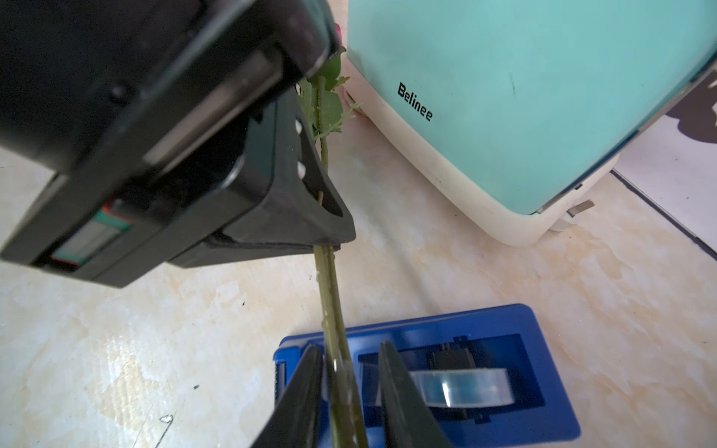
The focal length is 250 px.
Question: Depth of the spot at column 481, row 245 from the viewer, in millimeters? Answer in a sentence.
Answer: The estimated depth of the spot at column 481, row 245 from the camera is 236mm.

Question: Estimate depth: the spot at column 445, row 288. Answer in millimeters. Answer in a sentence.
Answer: The spot at column 445, row 288 sits 215mm from the camera.

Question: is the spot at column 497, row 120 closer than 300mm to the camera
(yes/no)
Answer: yes

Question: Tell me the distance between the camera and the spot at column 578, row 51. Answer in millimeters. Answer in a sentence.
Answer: The spot at column 578, row 51 lies at roughly 126mm from the camera.

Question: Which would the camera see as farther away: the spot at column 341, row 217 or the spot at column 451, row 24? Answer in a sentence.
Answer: When the spot at column 341, row 217 and the spot at column 451, row 24 are compared by camera distance, the farther is the spot at column 451, row 24.

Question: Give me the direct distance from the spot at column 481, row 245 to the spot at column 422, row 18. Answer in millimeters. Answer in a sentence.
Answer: As the crow flies, the spot at column 481, row 245 to the spot at column 422, row 18 is 184mm.

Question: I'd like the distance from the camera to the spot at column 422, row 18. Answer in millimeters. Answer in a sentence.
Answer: From the viewpoint of this photo, the spot at column 422, row 18 is 184mm away.

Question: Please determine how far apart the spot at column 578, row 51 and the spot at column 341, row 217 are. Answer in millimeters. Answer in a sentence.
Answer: The real-world distance between the spot at column 578, row 51 and the spot at column 341, row 217 is approximately 143mm.

